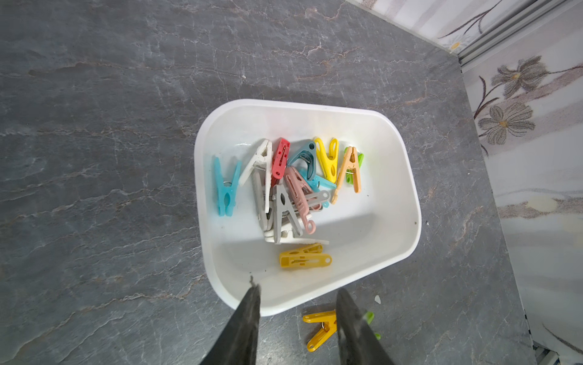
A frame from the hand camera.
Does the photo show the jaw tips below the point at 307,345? No
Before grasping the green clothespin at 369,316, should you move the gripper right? Yes
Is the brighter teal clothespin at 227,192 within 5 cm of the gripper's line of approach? No
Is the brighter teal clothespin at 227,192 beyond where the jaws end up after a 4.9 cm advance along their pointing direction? Yes
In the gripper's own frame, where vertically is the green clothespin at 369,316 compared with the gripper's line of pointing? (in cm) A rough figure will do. 17 down
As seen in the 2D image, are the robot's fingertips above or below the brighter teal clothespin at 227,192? Below
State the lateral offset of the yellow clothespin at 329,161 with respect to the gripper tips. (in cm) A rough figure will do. 4 right
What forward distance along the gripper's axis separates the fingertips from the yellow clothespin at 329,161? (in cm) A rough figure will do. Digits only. 18
